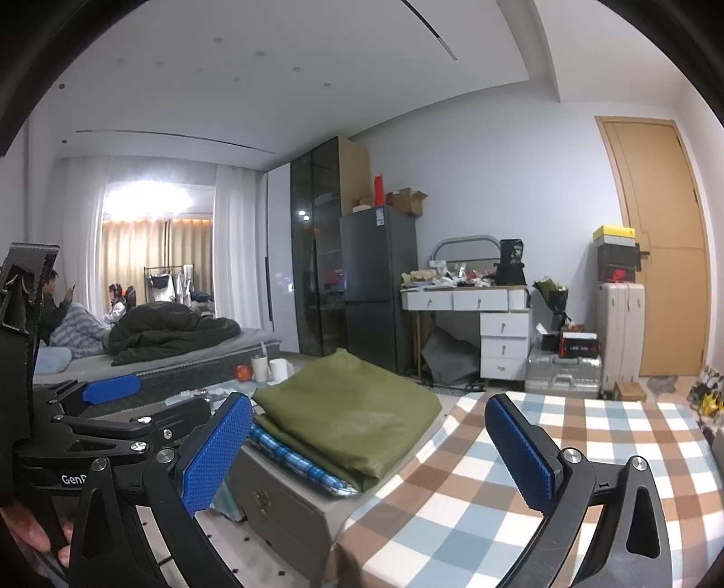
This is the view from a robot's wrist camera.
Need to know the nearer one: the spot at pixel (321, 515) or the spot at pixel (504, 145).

spot at pixel (321, 515)

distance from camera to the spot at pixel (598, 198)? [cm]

142.6

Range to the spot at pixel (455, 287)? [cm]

179.3

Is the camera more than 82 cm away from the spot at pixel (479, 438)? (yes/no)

No

